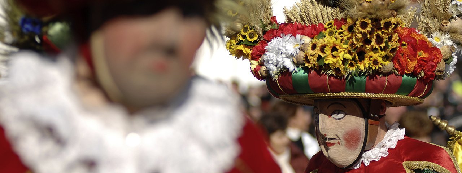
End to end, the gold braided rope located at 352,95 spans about 0.41 m.
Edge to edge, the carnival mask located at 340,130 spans 0.19 m.
